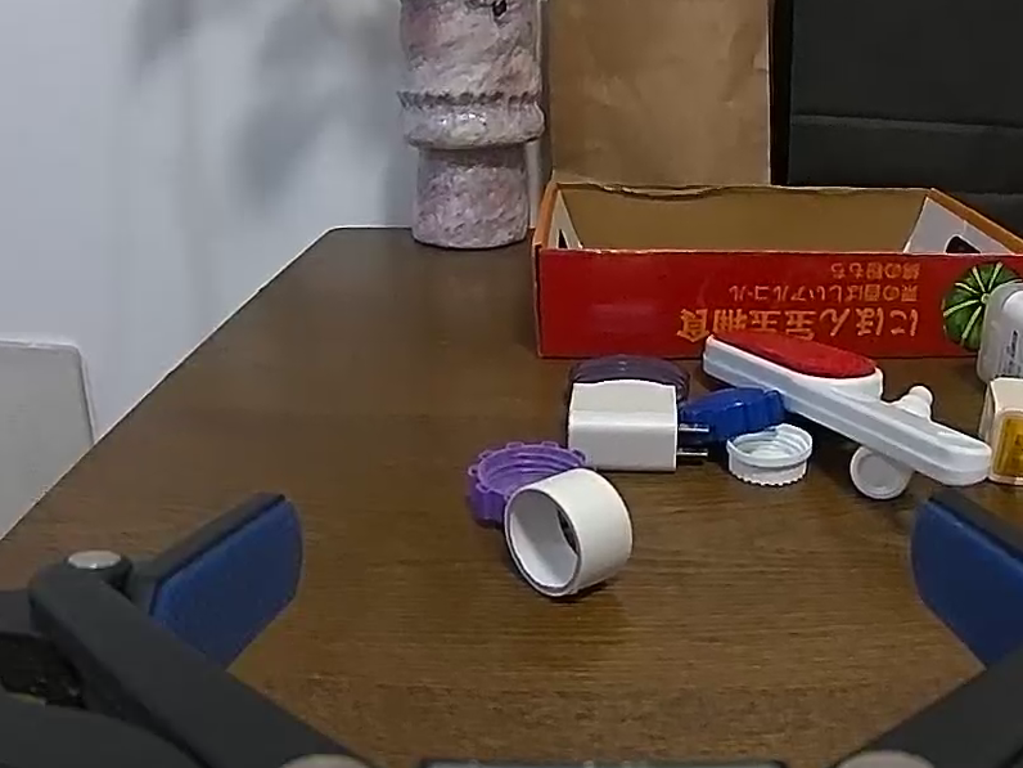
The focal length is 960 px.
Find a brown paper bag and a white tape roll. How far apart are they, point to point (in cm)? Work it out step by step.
Brown paper bag: at (661, 46), depth ≈ 84.9 cm
White tape roll: at (567, 522), depth ≈ 35.9 cm
Difference across the image ≈ 30.1 cm
Depth difference = 84.9 - 35.9 = 49.0 cm
Total distance = sqrt(difference across the image^2 + depth difference^2) = sqrt(30.1^2 + 49.0^2) = 57.5 cm
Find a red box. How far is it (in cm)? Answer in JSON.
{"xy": [882, 273], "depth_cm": 57.4}
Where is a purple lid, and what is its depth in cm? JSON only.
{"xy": [482, 488], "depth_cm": 39.0}
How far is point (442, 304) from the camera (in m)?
0.694
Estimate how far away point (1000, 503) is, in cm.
40.9
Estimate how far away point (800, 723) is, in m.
0.278
